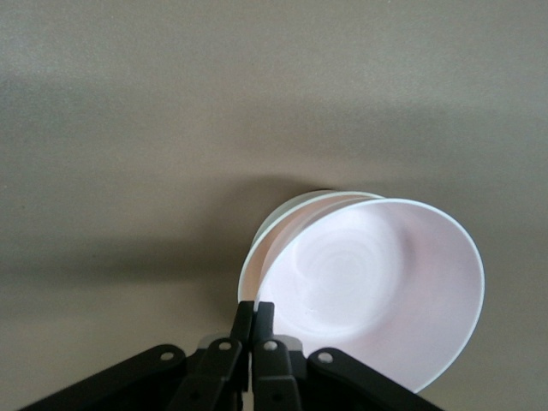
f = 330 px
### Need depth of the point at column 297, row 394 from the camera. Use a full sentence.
In camera coordinates, the point at column 297, row 394 has a depth of 3.5 inches.

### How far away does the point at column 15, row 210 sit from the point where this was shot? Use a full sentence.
The scene depth at the point at column 15, row 210 is 7.4 inches.

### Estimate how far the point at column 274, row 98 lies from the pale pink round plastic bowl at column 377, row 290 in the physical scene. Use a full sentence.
The distance separating the pale pink round plastic bowl at column 377, row 290 and the point at column 274, row 98 is roughly 5.4 inches.

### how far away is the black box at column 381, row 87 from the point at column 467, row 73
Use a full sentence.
No black box in view, so I can't say.

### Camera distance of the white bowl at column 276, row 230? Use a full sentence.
The white bowl at column 276, row 230 sits 7.7 inches from the camera.

